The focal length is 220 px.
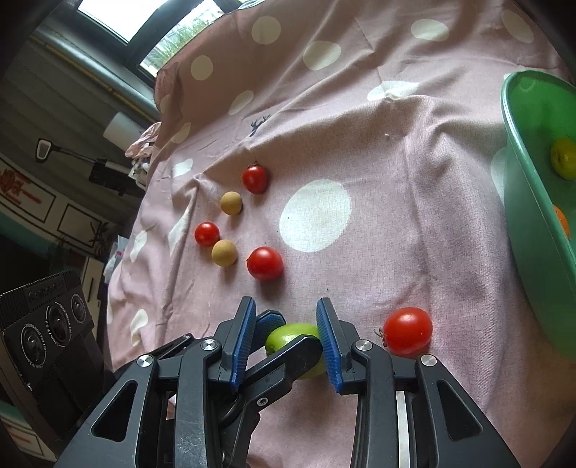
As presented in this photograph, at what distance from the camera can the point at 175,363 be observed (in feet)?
0.227

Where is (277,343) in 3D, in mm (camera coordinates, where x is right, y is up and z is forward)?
(-5, -51, 110)

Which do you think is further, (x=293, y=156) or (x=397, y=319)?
(x=293, y=156)

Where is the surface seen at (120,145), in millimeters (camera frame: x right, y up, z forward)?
(-845, 517, 804)

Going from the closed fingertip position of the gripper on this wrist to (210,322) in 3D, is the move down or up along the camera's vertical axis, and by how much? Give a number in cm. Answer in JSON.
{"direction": "down", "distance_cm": 3.9}

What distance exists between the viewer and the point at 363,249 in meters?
0.153

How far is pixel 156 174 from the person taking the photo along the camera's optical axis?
456 millimetres

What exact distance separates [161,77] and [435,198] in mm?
663

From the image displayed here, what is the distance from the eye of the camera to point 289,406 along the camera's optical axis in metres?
0.131

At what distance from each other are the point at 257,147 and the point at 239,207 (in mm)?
71

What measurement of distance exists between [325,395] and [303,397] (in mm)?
17

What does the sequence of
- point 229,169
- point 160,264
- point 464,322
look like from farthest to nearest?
point 160,264
point 229,169
point 464,322

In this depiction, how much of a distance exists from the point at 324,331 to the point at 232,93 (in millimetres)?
502

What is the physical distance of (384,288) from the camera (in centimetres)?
13.4

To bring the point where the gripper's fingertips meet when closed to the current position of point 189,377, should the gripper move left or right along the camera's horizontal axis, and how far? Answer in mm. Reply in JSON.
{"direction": "left", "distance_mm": 33}

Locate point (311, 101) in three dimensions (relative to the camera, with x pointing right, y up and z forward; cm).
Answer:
(3.0, 18.4, 23.6)

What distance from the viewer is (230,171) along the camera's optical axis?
0.835ft

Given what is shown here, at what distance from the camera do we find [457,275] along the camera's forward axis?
0.095 m

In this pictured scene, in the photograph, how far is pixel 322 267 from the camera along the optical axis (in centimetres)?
16.5

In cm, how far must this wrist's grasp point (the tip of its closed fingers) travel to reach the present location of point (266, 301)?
5.4

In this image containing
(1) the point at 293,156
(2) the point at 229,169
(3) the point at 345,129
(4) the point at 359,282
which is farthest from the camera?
(2) the point at 229,169

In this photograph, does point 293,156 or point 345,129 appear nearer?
point 345,129

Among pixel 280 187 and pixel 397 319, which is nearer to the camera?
pixel 397 319

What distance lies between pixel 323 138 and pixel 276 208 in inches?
3.25

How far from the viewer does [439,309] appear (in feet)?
0.334

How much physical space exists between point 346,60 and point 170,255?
380mm

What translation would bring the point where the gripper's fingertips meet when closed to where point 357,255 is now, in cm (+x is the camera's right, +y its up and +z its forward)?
(4.9, 3.0, 2.4)
